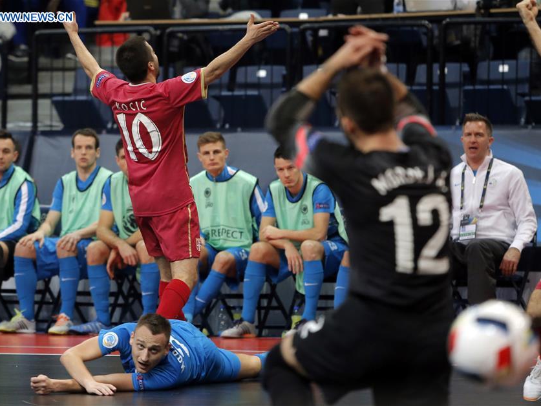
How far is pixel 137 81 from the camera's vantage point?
11.7m

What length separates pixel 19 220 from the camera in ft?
60.7

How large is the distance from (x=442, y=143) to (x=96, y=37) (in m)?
17.3

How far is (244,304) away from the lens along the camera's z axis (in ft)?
55.3

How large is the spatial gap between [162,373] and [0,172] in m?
8.68

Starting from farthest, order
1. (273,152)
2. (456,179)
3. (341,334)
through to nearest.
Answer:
(273,152) > (456,179) > (341,334)

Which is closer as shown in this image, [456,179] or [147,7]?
[456,179]

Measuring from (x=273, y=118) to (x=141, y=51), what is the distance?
16.9 feet

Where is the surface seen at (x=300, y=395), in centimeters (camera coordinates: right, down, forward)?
(10, 62, 604)

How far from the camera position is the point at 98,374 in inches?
479

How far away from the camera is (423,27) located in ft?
64.6

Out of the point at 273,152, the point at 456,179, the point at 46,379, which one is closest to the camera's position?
the point at 46,379

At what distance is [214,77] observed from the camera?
11288 millimetres

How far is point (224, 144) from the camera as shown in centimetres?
1758

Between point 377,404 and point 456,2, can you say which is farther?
point 456,2

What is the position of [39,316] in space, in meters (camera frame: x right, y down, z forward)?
(-2.36, 1.16, 18.97)

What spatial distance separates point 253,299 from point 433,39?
492 cm

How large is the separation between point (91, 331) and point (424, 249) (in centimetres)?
1150

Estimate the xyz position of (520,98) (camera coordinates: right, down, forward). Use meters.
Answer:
(2.69, -1.12, 20.01)

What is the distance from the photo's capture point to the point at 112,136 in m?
20.6

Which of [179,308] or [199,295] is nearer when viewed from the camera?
[179,308]

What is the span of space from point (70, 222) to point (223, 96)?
3240mm

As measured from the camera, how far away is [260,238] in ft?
55.9
